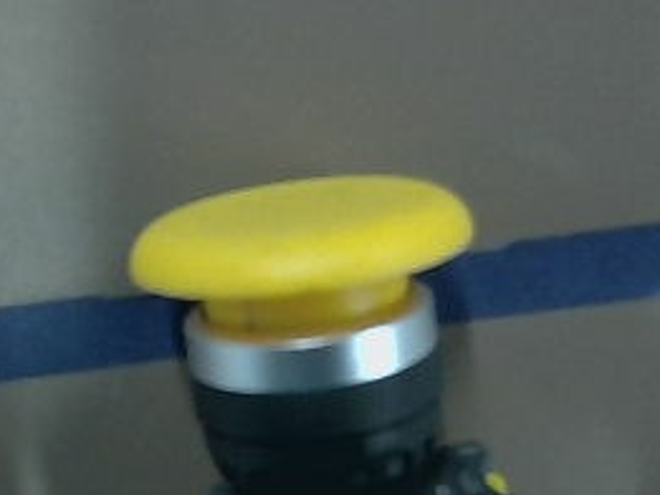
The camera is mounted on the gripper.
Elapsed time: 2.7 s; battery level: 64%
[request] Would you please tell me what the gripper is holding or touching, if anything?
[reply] No gripper fingers are visible, so nothing can be seen being held or touched.
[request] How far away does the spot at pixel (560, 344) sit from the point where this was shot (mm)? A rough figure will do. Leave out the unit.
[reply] 158
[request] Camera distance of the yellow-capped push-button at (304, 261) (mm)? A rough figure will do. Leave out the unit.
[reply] 120
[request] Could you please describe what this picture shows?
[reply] The picture shows a yellow mushroom-shaped push-button with a silver collar and a black base, in front of a grey-brown surface crossed by a blue stripe.
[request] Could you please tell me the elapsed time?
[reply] 2.7 s
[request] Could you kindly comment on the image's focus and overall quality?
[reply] The image is rather blurry and low in detail, with dull lighting.
